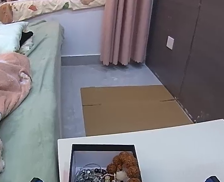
How far apart, point to point, are the spot at (79,54) and the bed at (34,123) (mm)?
=> 1492 millimetres
How far into the scene is the bed at (34,123), counting from the camera (mm)?
=> 452 millimetres
is the spot at (79,54) closer than 3000 millimetres to the camera
=> Yes
